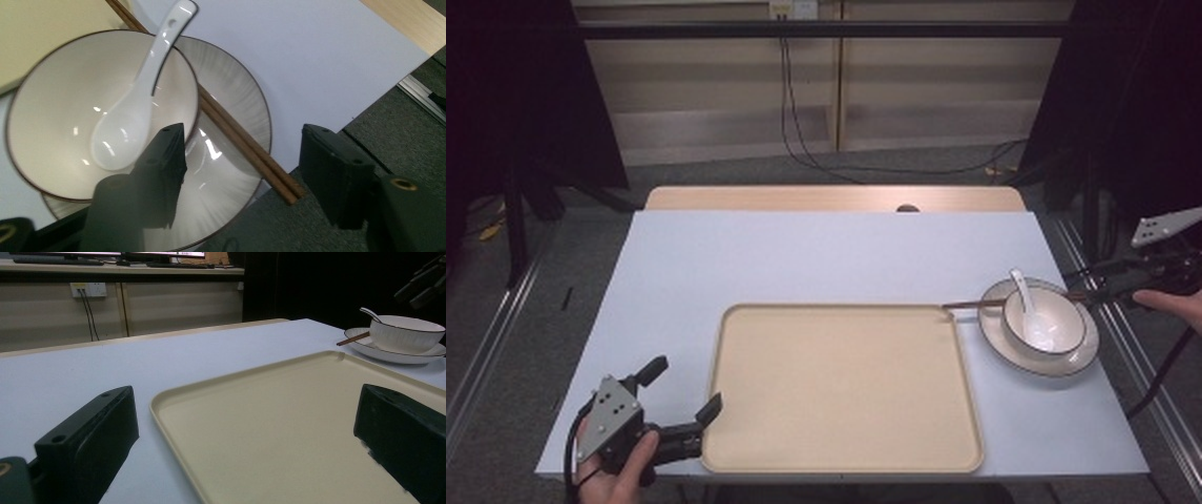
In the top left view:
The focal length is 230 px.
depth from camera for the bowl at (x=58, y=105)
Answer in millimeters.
153 millimeters
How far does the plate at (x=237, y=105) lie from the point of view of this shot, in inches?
7.9 inches
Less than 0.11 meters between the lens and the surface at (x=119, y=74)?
No
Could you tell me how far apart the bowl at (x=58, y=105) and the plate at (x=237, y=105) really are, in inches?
5.2 inches
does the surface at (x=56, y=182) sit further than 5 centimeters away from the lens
Yes
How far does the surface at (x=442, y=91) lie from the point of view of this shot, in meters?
1.105 meters
